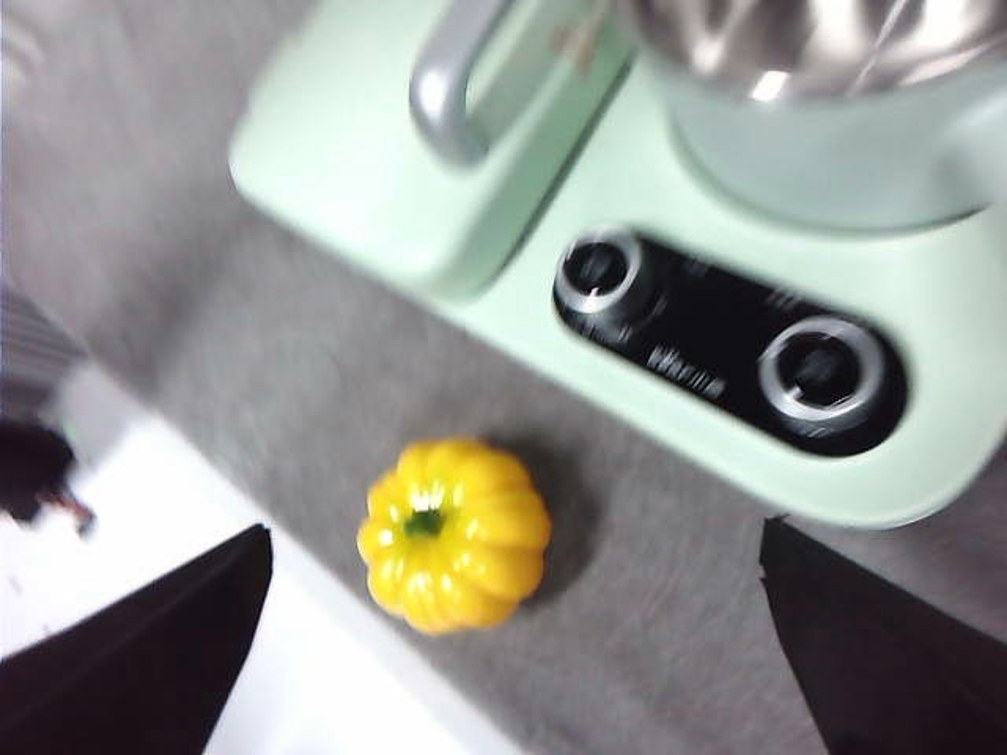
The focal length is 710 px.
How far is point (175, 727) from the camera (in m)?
0.10
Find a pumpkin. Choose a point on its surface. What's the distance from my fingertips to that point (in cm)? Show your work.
Where the fingertips would meet: at (521, 545), depth ≈ 12.3 cm
Pumpkin: at (452, 538), depth ≈ 28.3 cm
Ahead = object depth - fingertip depth = 28.3 - 12.3 = 16.0 cm
Right of the fingertips ≈ -2.6 cm
Down from the fingertips ≈ 3.6 cm
Distance = √(ahead² + right² + down²) = √(16.0² + (-2.6)² + 3.6²) = 16.6 cm
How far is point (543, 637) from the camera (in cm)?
31.0
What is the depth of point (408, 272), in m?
0.29
